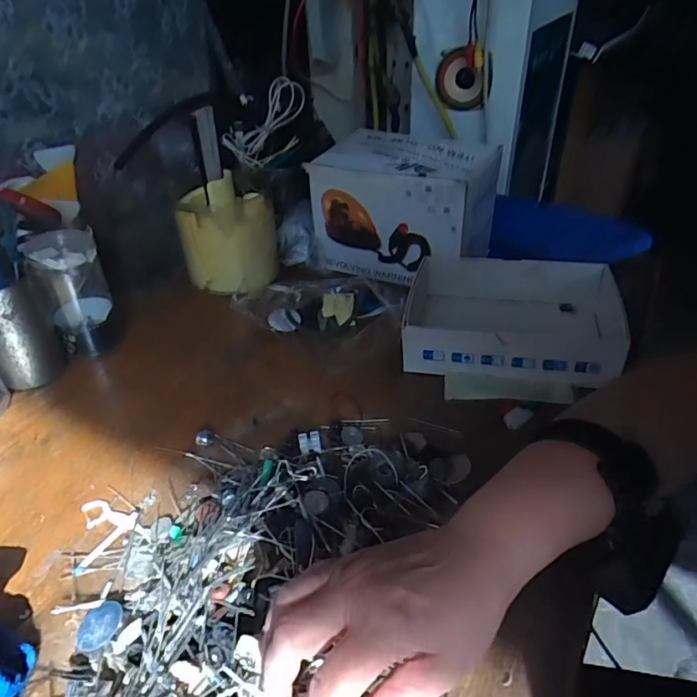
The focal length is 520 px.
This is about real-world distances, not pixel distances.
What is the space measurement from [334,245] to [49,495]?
42.3cm

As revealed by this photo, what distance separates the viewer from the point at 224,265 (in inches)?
25.07

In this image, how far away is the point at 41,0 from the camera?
1.953 ft

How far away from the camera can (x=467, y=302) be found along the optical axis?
62.4 centimetres

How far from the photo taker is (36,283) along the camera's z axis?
1.673ft

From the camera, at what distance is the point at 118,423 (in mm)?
486

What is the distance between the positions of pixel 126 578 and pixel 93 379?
0.253 m

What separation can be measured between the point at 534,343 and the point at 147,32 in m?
0.677

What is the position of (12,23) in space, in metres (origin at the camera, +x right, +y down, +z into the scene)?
(-0.377, -0.365, 0.580)

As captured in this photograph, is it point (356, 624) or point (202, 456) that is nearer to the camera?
point (356, 624)

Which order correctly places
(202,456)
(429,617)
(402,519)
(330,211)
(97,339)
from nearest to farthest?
(429,617)
(402,519)
(202,456)
(97,339)
(330,211)

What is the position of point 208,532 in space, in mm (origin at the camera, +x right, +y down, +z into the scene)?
(-97, 127, 357)

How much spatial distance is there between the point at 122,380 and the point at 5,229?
7.01 inches

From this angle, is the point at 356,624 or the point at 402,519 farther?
the point at 402,519

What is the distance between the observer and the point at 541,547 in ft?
0.909

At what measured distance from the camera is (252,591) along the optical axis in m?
0.332

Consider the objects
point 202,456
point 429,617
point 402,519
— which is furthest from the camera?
point 202,456

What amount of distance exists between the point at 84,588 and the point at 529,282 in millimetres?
518

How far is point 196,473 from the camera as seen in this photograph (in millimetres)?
429

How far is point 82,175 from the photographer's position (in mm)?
664

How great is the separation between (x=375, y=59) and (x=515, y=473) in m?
0.610

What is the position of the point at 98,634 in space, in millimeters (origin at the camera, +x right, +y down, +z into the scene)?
(-154, 176, 318)

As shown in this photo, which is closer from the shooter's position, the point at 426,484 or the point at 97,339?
the point at 426,484
